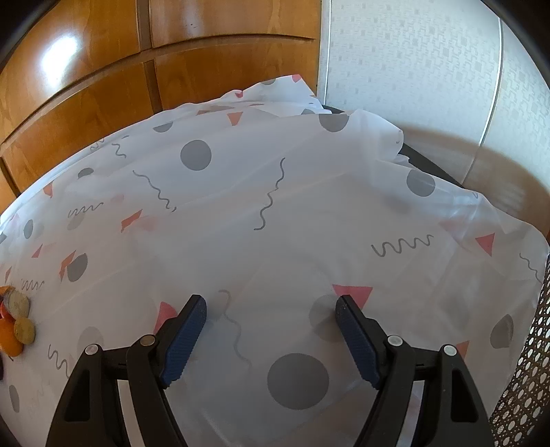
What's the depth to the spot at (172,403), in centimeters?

About 7.4 cm

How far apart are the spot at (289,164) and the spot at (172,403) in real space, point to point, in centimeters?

About 19.4 cm

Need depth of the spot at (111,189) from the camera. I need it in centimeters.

About 18.2 cm

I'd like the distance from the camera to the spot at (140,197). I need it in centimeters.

About 17.8 cm

